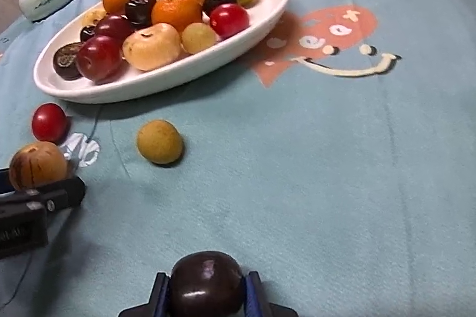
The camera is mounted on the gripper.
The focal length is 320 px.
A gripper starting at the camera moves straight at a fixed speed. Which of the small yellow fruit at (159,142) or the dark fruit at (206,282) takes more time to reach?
the small yellow fruit

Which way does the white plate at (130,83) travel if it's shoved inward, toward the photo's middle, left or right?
right

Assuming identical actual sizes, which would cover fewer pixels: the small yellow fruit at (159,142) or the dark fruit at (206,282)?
the small yellow fruit

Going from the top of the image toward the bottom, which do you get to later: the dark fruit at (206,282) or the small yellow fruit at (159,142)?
the dark fruit

